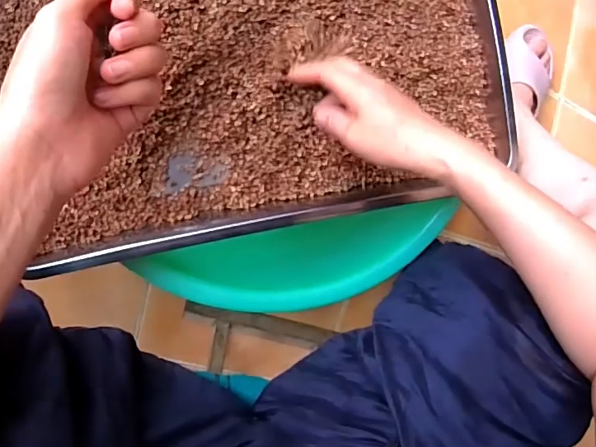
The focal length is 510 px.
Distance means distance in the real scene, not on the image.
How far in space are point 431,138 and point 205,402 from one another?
1.019 feet

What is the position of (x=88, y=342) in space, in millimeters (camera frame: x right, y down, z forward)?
(-189, 106, 423)

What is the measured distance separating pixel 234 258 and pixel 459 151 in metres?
0.278

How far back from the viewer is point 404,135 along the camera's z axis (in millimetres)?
388

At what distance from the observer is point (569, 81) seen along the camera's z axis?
0.821 meters

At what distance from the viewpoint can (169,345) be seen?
0.708 m

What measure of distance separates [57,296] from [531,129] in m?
0.709

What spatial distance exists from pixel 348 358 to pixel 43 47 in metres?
0.414

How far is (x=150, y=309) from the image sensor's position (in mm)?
709

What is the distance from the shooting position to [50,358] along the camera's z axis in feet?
0.993

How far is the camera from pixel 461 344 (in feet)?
1.412

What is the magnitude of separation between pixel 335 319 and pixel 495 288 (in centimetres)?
35.9

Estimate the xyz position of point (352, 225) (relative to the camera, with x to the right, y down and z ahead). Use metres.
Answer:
(0.062, 0.002, 0.577)

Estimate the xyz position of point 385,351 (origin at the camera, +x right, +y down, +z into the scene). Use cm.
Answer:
(8.5, 12.1, 47.0)

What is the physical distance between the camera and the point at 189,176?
0.516 meters

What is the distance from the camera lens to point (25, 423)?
0.278 metres

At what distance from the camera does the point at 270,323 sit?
2.362ft
